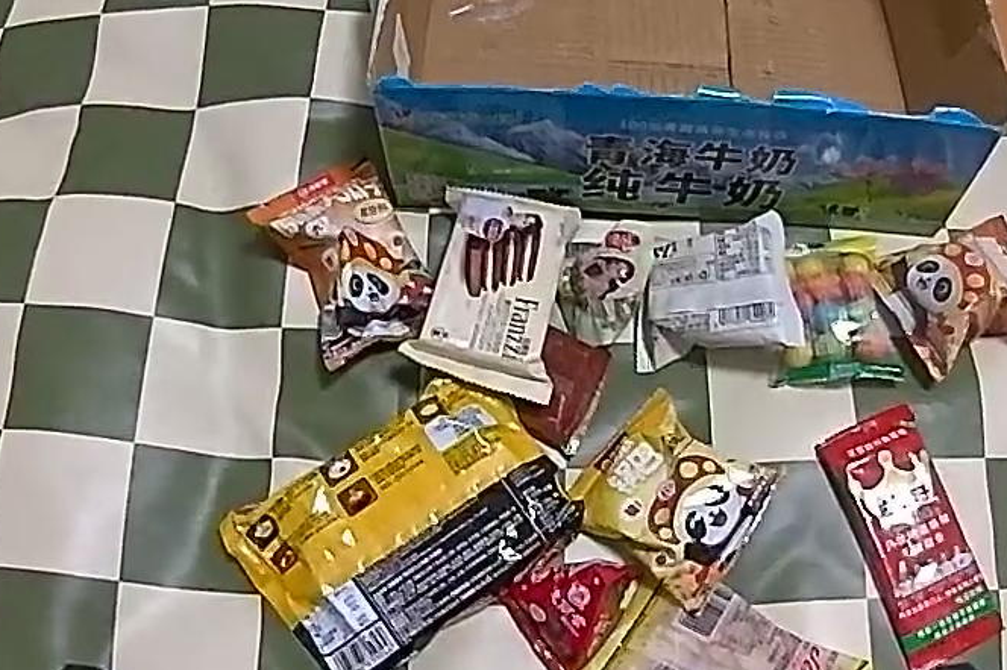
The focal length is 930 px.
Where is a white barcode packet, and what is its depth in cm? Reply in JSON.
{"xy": [718, 290], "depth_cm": 50.8}
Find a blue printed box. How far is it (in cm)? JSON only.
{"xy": [642, 15], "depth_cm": 60.7}
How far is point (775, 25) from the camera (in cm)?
60.6
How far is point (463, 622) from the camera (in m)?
0.47
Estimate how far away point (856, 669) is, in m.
0.44
